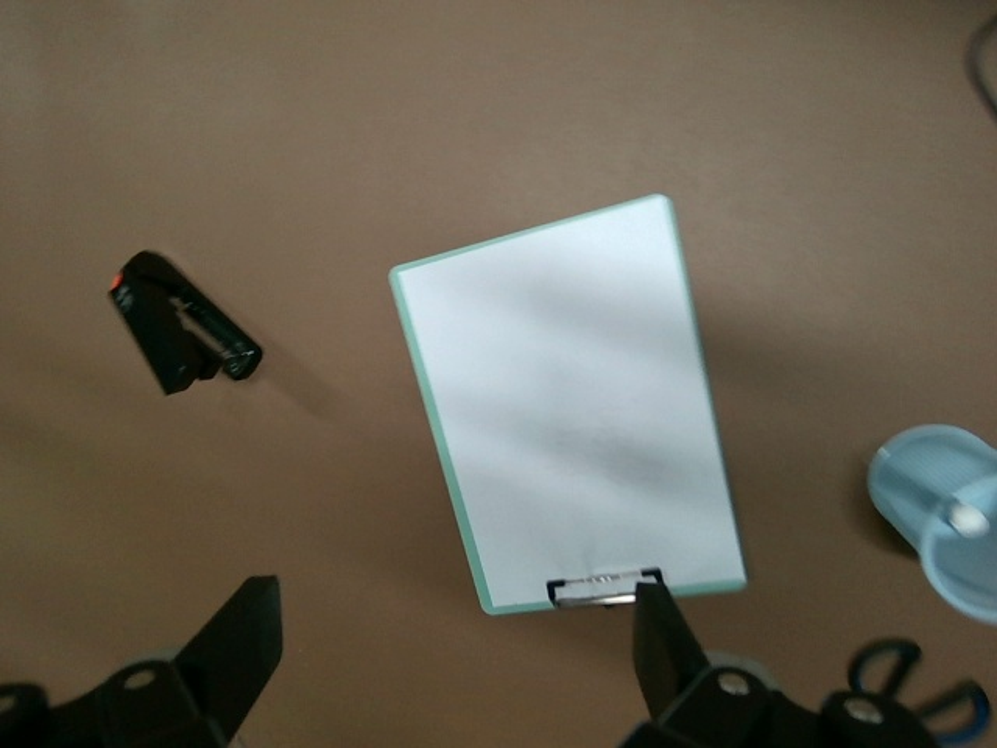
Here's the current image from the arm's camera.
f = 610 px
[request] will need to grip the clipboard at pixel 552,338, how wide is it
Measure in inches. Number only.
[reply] 8.7
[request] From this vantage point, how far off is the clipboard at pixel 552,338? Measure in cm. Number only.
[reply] 46.7
